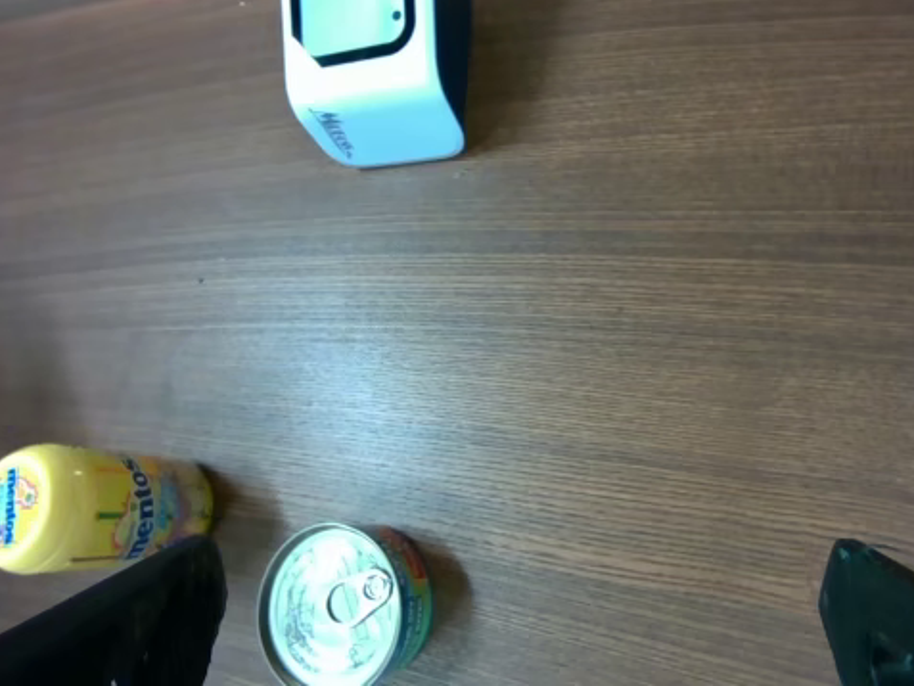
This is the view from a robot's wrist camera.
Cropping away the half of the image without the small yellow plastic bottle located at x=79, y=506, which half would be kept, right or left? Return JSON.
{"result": "left"}
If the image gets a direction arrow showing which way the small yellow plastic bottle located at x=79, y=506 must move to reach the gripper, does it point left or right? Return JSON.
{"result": "right"}
